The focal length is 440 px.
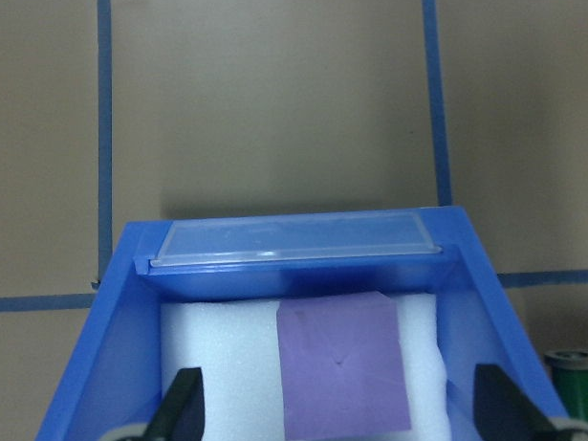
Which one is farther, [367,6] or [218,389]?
[367,6]

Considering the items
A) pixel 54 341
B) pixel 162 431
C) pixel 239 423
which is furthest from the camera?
pixel 54 341

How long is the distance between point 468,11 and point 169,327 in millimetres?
296

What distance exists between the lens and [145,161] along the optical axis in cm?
31.0

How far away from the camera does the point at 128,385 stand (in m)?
0.226

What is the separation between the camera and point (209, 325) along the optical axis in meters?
0.265

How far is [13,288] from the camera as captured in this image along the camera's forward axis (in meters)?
0.303

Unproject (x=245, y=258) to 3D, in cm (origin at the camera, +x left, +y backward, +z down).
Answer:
(2.6, -23.5, 2.0)

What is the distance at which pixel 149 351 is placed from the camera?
0.826 feet

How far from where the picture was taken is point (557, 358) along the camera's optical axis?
233 mm

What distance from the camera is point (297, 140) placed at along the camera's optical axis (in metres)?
0.309

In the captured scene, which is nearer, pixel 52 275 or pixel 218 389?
pixel 218 389

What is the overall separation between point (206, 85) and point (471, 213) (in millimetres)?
205

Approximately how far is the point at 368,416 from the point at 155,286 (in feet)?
0.439

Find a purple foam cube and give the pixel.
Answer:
(342,364)

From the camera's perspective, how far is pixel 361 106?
1.014ft

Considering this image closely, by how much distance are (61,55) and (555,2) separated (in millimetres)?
357

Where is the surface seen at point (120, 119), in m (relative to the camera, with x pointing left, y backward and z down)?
(0.122, -0.313, -0.071)
